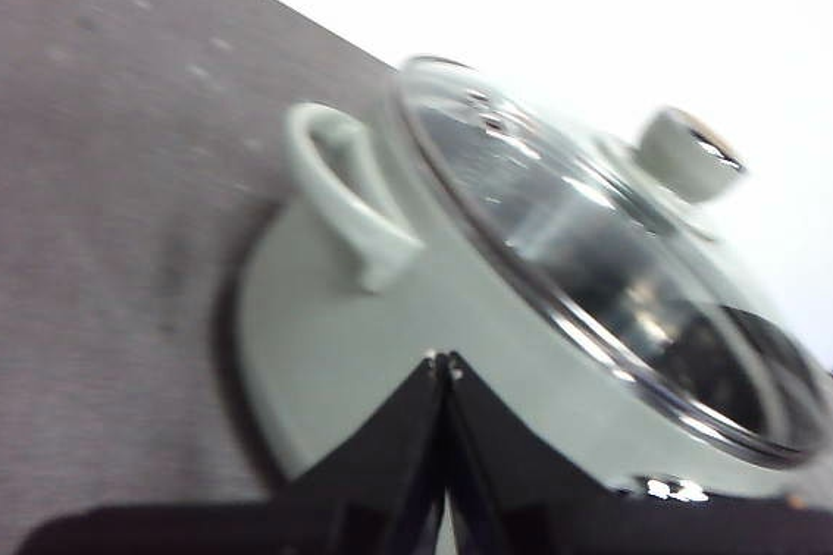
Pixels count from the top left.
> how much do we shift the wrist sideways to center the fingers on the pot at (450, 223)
right: 0.002 metres
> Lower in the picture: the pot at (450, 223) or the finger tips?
the finger tips
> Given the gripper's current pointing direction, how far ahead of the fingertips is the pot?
0.077 metres
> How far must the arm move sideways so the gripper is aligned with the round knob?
right: 0.094 metres
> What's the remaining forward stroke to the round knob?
0.145 metres
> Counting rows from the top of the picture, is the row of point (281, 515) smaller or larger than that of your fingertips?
larger
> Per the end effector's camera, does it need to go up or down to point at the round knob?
up
